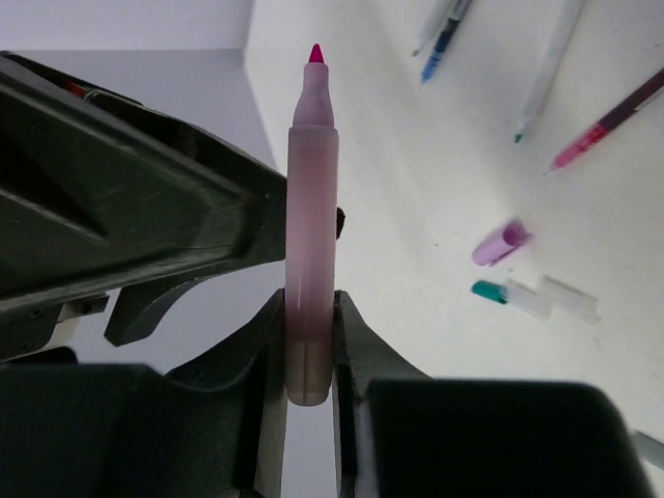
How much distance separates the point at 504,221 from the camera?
1.023 feet

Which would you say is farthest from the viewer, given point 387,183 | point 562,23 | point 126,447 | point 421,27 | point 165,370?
point 165,370

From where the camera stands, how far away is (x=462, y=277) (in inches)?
14.51

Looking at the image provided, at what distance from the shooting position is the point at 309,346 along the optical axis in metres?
0.116

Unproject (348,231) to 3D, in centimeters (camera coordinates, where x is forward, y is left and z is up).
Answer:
(55.4, -2.4, 2.7)

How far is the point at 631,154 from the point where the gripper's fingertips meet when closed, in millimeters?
202

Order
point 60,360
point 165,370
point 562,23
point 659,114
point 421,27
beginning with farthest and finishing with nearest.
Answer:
1. point 165,370
2. point 421,27
3. point 562,23
4. point 659,114
5. point 60,360

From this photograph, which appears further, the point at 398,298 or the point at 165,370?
the point at 165,370

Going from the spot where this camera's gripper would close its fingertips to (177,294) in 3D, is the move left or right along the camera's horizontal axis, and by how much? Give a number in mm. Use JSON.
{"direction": "left", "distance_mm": 59}

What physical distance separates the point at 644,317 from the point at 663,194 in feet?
0.238

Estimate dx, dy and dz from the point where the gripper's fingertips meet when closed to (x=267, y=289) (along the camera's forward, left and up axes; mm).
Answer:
(540, 101, -47)

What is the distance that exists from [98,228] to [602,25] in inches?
10.66

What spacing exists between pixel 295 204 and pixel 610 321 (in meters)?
0.239

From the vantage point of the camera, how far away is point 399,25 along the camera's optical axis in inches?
14.65

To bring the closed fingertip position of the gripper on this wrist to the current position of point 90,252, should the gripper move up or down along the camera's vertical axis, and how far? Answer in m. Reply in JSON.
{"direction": "up", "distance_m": 0.017}

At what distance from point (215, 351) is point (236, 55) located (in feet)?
2.915

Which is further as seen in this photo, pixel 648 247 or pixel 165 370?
pixel 165 370

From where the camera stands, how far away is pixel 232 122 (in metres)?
0.785

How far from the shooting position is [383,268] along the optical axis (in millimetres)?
491

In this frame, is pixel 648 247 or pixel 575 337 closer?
pixel 648 247

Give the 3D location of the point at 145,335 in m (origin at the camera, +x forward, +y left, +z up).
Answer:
(0.186, 0.085, -0.039)

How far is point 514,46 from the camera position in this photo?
10.76 inches

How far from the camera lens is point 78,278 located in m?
0.098

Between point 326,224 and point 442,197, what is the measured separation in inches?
10.95

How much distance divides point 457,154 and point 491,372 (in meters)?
0.195

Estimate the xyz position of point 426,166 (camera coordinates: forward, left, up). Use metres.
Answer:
(0.380, -0.090, 0.080)

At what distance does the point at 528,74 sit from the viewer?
0.880 feet
